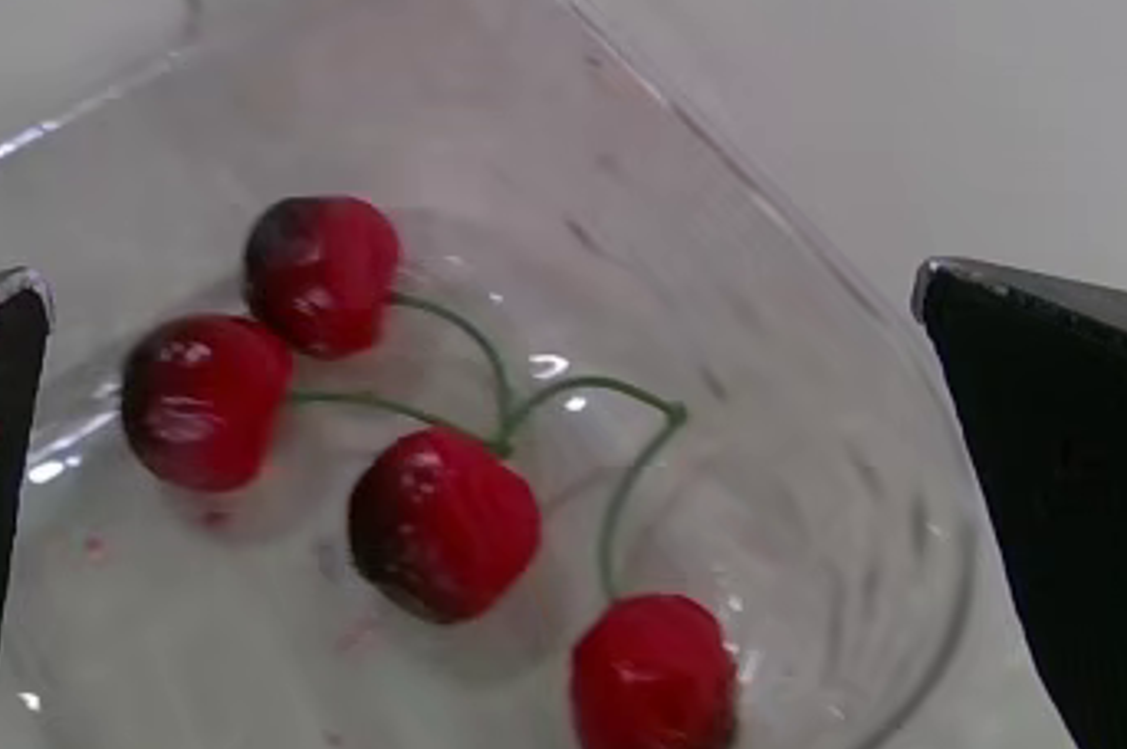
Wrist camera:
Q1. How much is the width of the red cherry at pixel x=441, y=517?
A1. 2.9 centimetres

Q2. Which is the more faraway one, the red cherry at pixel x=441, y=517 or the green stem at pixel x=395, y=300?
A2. the green stem

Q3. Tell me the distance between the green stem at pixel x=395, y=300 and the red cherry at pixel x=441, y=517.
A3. 5.3 centimetres

